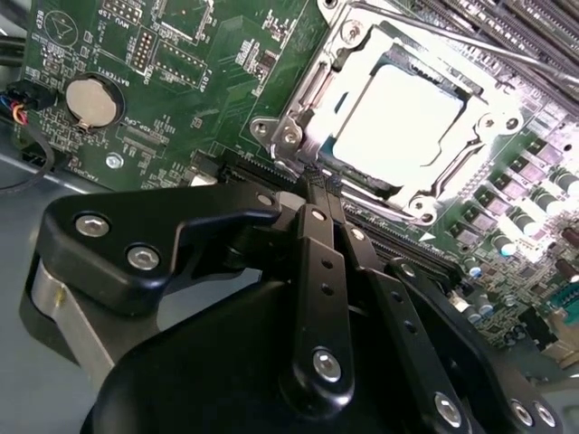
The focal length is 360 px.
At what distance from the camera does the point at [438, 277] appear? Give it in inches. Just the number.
7.7

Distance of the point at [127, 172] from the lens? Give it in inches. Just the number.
6.6

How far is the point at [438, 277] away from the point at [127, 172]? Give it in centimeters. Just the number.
16.9

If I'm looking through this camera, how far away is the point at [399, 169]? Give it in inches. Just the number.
6.2

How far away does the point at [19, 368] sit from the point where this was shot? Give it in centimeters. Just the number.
24.8

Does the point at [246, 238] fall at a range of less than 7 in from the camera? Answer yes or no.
Yes

